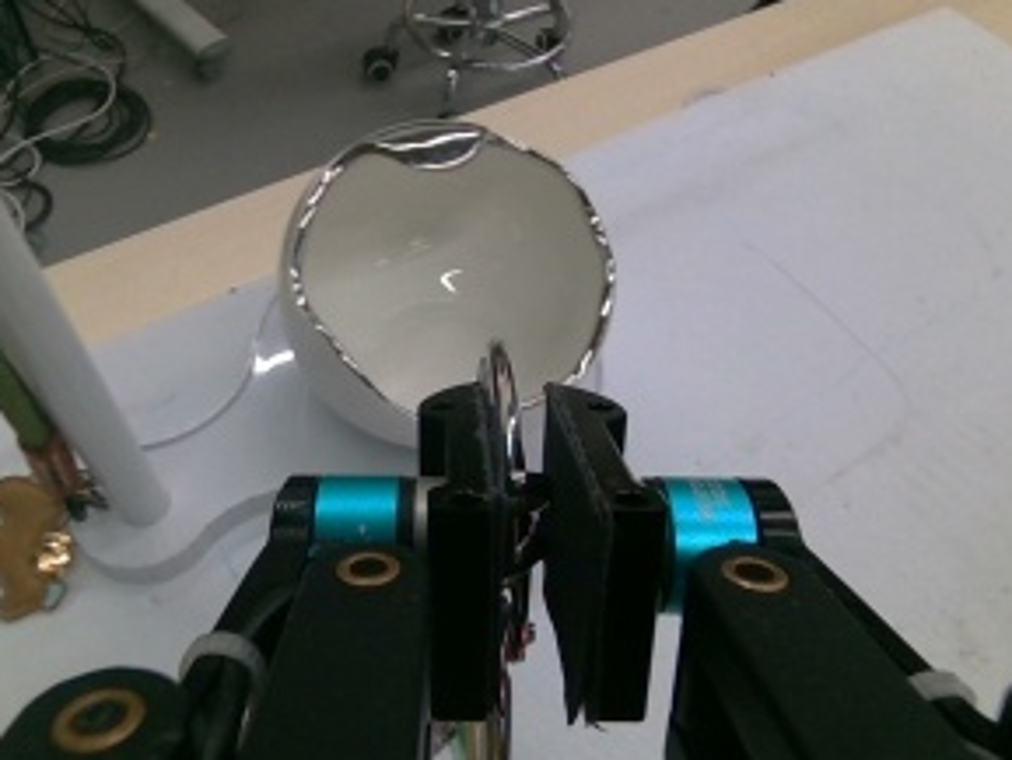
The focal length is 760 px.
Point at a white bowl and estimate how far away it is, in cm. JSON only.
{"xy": [449, 253], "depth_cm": 35.4}
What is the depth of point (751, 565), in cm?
7.3
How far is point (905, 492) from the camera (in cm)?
36.0
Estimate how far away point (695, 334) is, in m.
0.400
